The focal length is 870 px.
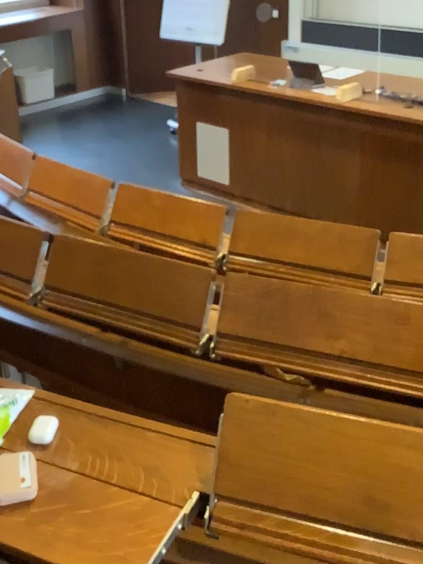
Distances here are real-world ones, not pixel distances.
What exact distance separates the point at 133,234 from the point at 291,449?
2.13 metres

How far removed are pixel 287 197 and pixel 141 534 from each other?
6.33 ft

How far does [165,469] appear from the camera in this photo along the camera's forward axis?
4.85ft

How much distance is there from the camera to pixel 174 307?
2335mm

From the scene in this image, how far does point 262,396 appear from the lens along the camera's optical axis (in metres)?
2.19

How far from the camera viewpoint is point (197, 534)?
56.8 inches

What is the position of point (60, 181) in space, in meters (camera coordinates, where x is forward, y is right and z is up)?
(3.74, -0.66, 0.44)

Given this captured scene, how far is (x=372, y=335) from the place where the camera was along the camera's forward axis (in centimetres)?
211

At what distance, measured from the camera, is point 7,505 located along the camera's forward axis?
56.0 inches

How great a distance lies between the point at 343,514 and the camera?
4.39 feet

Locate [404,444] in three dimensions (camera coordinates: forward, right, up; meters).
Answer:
(1.30, 0.28, -0.24)

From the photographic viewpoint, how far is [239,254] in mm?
3114

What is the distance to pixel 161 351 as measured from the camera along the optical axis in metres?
2.45

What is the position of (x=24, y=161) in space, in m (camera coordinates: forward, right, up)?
(3.95, -0.87, 0.56)
